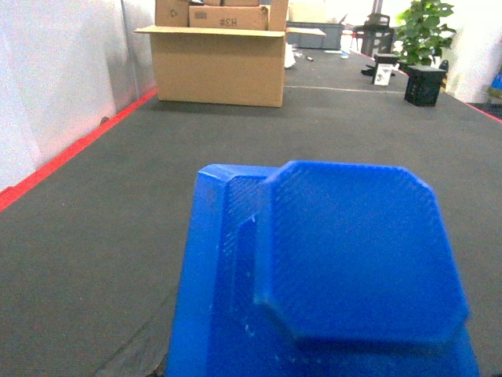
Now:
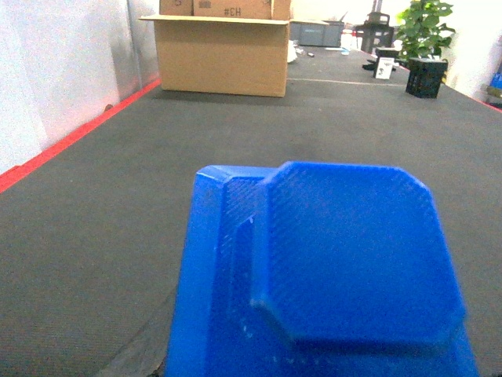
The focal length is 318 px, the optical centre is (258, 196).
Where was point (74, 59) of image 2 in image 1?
[69, 74]
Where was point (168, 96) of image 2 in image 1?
[165, 106]
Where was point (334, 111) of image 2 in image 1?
[331, 122]
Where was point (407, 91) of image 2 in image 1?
[406, 99]
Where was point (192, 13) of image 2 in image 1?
[188, 24]
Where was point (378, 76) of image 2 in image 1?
[377, 82]
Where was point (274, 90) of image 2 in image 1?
[271, 100]
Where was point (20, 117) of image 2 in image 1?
[14, 137]
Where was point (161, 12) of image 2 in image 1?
[157, 24]
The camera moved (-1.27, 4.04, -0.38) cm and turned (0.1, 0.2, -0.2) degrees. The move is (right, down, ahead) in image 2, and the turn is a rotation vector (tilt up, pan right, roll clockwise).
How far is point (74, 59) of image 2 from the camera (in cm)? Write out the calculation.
Match in image 1: (69, 74)
Lens distortion: small
With the camera's turn undone = (69, 74) rotated by (-0.1, -0.2, 0.2) degrees = (68, 74)
Shift in y = 74 - 59 = 15 px
Pixels from centre = 74 - 196 = -122 px
Depth = (focal length · move down - pixels from centre · move ahead) / shift = (318 · 4.04 - (-122) · (-0.38)) / 15 = (1284.72 - 46.36) / 15 = 1238.36 / 15 = 82.6 cm
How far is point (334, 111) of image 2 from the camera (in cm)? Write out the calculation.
Match in image 1: (331, 122)
Lens distortion: small
With the camera's turn undone = (331, 122) rotated by (-0.1, -0.2, 0.2) degrees = (330, 123)
Shift in y = 123 - 111 = 12 px
Pixels from centre = 123 - 196 = -73 px
Depth = (focal length · move down - pixels from centre · move ahead) / shift = (318 · 4.04 - (-73) · (-0.38)) / 12 = (1284.72 - 27.74) / 12 = 1256.98 / 12 = 104.7 cm
